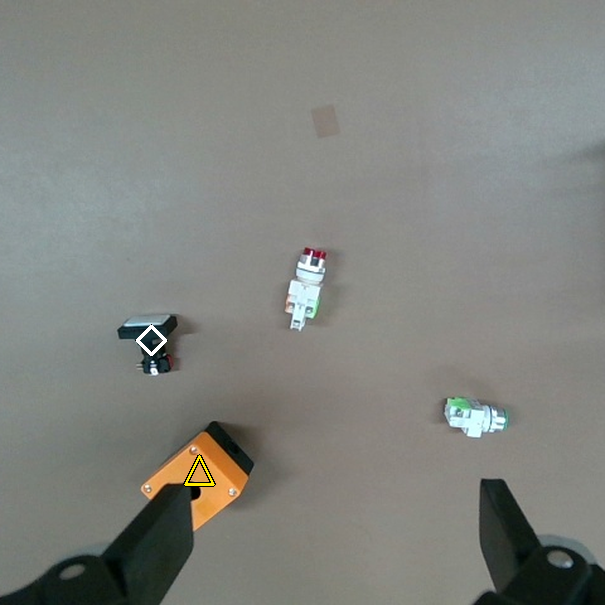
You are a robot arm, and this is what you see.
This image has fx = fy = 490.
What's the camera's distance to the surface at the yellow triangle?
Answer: 485 mm.
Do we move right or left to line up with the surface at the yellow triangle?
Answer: Left.
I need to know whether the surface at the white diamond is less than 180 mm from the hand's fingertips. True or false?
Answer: False.
